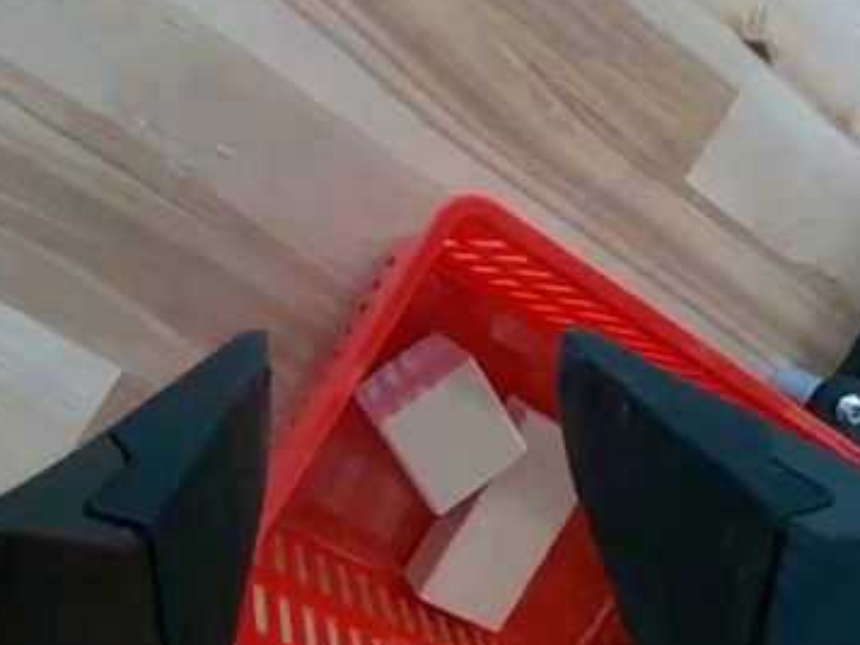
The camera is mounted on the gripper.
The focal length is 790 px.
(1) For my lab report, what is the width of the plain wood cube @ (426, 397)?
[A] 1.1 inches
[B] 0.5 inches
[C] 2.4 inches
Solution: A
